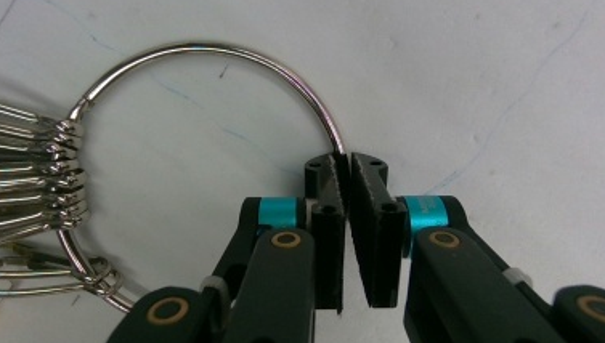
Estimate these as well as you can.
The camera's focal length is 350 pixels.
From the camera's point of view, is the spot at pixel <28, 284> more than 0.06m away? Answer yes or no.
Yes
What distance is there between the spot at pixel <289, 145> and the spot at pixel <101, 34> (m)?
0.060
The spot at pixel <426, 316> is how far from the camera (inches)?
2.6
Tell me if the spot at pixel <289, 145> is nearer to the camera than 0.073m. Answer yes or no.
No
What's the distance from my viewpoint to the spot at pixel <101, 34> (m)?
0.096
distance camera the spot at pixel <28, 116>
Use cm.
9.8
